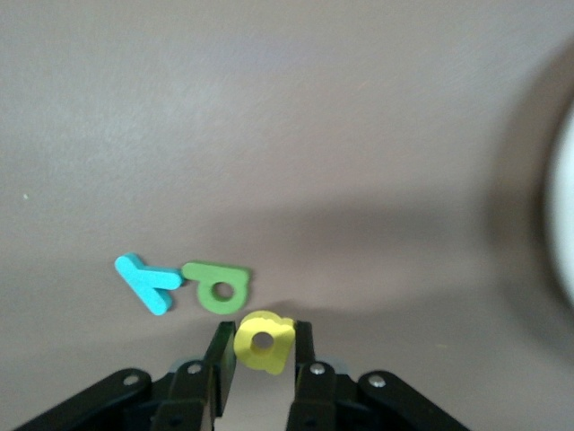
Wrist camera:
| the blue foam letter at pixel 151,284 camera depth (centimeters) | 17.0 |
